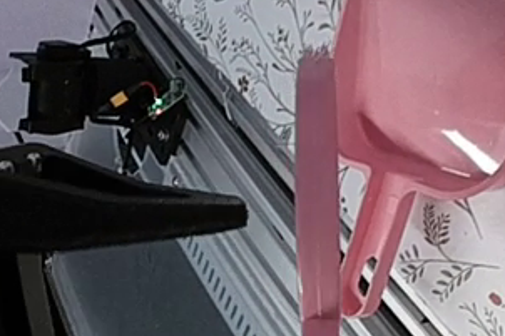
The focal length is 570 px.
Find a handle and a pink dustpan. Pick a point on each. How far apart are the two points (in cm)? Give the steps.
Handle: pixel (388, 196), depth ≈ 30.8 cm
Pink dustpan: pixel (443, 45), depth ≈ 30.7 cm
Difference across the image ≈ 8.9 cm
Depth difference = 30.8 - 30.7 = 0.1 cm
Distance = √(difference across the image² + depth difference²) = √(8.9² + 0.1²) = 8.9 cm
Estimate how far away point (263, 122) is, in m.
0.438
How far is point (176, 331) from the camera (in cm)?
56.6
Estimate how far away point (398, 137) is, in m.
0.335
